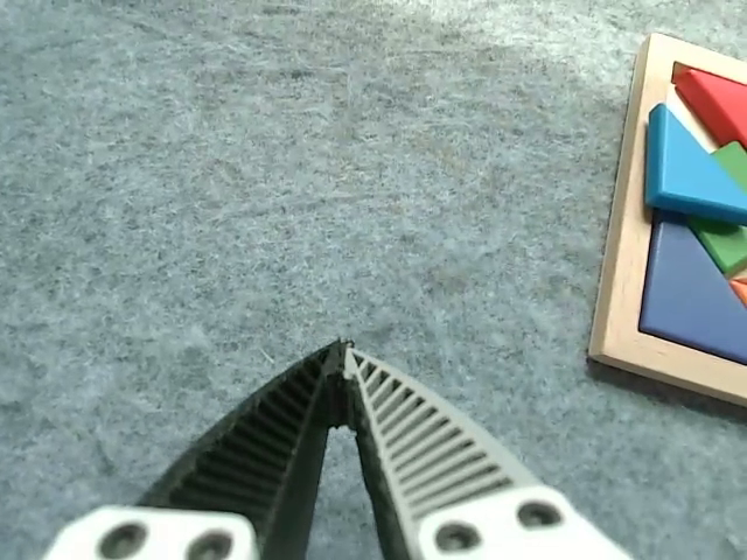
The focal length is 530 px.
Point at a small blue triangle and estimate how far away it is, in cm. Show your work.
Location: (689, 183)
Endpoints: (655, 207), (711, 155)
Size in the image = √((711 - 655)² + (207 - 155)²) = 76 px
Real size ≈ 2.4 cm
Distance = focal length · real size / size in the image = 530 · 2.4 / 76 = 16.7 cm
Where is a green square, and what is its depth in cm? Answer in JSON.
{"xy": [725, 239], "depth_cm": 16.6}
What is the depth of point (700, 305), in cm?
16.0
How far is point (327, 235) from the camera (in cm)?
16.3
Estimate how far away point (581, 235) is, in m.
0.173
